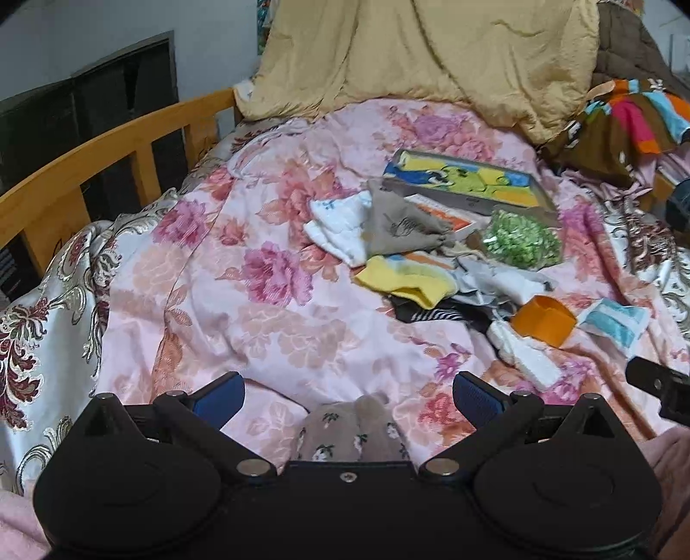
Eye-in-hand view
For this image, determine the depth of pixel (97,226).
35.0 cm
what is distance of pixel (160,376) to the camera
27.1 cm
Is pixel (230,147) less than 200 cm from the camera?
yes
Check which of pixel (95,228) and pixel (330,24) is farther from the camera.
pixel (330,24)
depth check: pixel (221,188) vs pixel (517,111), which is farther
pixel (517,111)
